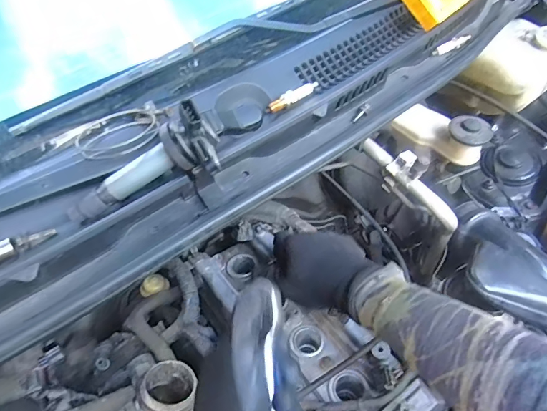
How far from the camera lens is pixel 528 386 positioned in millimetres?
283

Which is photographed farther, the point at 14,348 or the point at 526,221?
the point at 526,221

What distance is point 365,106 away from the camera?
457mm

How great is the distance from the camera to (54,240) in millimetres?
391

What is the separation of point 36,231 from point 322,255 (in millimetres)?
278

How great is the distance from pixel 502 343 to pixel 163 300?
0.42 metres

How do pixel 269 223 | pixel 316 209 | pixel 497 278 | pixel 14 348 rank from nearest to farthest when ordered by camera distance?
pixel 14 348 < pixel 497 278 < pixel 269 223 < pixel 316 209

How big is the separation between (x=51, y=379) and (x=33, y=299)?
397 mm

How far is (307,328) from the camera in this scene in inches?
22.16

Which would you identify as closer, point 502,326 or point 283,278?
point 502,326

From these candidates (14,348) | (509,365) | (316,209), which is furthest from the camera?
(316,209)

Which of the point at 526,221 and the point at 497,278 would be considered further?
the point at 526,221

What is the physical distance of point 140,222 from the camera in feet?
1.28

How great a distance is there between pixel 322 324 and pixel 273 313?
9.19 inches

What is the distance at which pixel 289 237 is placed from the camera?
0.50 meters

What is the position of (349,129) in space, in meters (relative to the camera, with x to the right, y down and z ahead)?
(0.085, -0.084, 0.451)

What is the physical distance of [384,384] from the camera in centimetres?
47.0

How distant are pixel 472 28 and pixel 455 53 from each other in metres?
0.13

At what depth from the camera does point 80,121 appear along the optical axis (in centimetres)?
42.2

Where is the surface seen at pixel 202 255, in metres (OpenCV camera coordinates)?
(-0.104, 0.075, 0.635)

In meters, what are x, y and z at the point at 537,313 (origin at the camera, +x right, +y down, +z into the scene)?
(0.269, 0.109, 0.408)

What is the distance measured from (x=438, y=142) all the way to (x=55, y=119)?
0.50 meters

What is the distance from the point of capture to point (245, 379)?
29.7 cm
